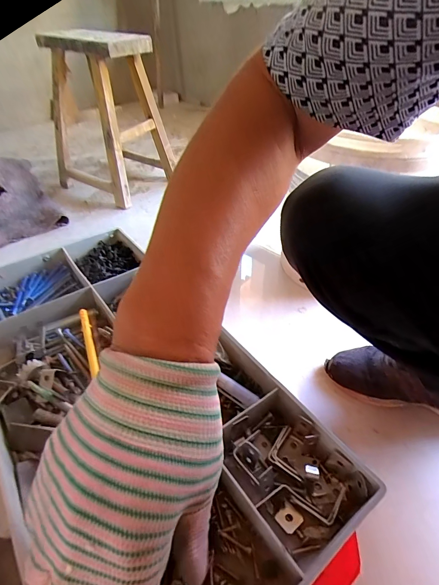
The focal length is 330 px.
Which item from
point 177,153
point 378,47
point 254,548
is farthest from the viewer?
point 177,153

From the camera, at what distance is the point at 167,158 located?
46.37 inches

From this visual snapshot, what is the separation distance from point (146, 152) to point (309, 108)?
1.53m

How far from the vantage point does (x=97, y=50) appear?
0.87 meters

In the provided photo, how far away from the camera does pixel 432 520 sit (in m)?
0.47

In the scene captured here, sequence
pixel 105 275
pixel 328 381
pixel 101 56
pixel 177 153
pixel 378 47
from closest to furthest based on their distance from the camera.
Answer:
pixel 378 47
pixel 105 275
pixel 328 381
pixel 101 56
pixel 177 153

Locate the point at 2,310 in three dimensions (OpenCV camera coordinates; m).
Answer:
(-0.247, 0.021, 0.375)

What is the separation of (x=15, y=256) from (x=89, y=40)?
24.06 inches

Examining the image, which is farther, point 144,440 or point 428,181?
point 428,181

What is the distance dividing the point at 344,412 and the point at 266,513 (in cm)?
36.4

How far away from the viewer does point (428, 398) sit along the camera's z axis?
1.733ft

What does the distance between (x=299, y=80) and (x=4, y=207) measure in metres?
1.01

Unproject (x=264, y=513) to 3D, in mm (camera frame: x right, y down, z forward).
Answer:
(33, 161, 241)

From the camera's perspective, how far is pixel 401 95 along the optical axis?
0.23 m

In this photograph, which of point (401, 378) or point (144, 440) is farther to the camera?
point (401, 378)

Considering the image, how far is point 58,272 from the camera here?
1.395 ft

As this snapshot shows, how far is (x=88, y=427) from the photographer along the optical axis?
17.2 cm

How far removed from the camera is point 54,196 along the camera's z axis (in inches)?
46.01

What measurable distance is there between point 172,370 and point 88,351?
0.614 ft

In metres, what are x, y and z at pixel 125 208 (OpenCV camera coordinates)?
(-0.303, -0.273, 1.067)

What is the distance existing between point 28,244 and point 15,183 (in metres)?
0.23

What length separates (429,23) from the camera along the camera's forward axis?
0.18 m
